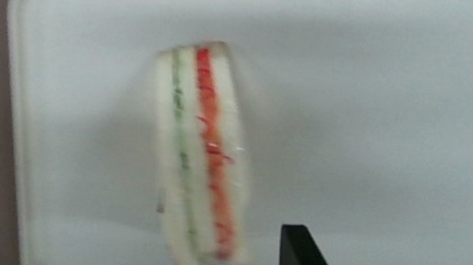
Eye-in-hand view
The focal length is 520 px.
* **the sandwich located at x=200, y=158 camera depth:** 318 mm.
* **side shift to align with the sandwich located at x=200, y=158:** Right: 32 mm.
